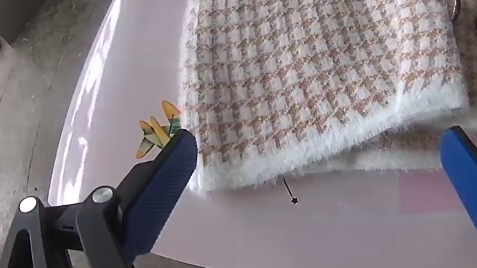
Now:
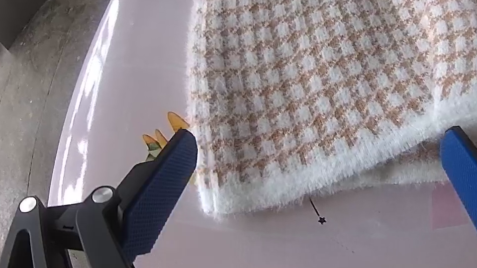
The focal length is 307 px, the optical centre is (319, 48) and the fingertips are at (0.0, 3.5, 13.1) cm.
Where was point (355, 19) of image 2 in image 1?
[330, 20]
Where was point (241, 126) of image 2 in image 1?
[225, 113]
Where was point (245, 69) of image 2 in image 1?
[231, 63]
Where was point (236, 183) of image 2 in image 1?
[218, 163]
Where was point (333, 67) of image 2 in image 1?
[308, 62]
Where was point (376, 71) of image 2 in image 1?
[347, 67]
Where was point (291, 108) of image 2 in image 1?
[269, 98]
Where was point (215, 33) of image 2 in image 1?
[205, 31]
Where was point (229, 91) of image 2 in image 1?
[215, 82]
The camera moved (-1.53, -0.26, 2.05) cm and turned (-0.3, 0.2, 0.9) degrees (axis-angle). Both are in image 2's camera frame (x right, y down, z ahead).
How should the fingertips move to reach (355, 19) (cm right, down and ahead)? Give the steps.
In image 1: (330, 20)
Lens distortion: small
With the camera's turn undone = (330, 20) rotated by (0.3, -0.2, -0.9) degrees = (328, 18)
Shift in x = 328 − 355 = -27 px
Pixels from centre = 328 − 319 = 9 px
Depth = (focal length × move right − pixels from centre × move ahead) ÷ shift = (307 × (-1.53) − 9 × 2.05) ÷ (-27) = (-469.71 − 18.45) ÷ (-27) = -488.16 ÷ (-27) = 18.1 cm
Right of the camera = (x − centre x) × depth ÷ focal length = (355 − 319) × 18.1 ÷ 307 = 2.1 cm
Down from the camera = (y − centre y) × depth ÷ focal length = (19 − 48) × 18.1 ÷ 307 = -1.7 cm
Offset = (right, down, depth) − fingertips = (2.1, -1.7, 18.1) − (0.0, 3.5, 13.1) = (2.1, -5.2, 5.0) cm
Between the fingers? no
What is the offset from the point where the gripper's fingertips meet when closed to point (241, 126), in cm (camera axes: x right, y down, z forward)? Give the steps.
In image 1: (225, 113)
Lens distortion: too large to triangulate
Depth ≈ 15.9 cm
Right of the camera ≈ -4.2 cm
Down from the camera ≈ 4.2 cm
Offset = (right, down, depth) − fingertips = (-4.2, 4.2, 15.9) − (0.0, 3.5, 13.1) = (-4.2, 0.7, 2.8) cm
Between the fingers? no
